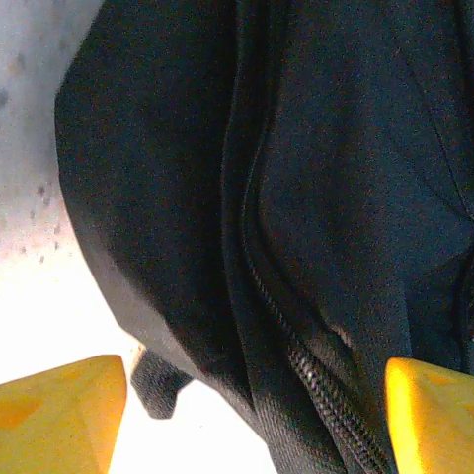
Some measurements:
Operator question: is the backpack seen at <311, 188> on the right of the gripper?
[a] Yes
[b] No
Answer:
[a]
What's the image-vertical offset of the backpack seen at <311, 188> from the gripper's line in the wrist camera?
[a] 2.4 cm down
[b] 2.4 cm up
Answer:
[b]
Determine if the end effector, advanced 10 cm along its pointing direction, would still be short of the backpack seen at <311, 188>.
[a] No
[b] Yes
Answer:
[a]
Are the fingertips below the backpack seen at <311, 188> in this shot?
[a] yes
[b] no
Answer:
[a]
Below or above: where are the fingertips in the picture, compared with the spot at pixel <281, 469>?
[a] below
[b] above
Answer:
[b]
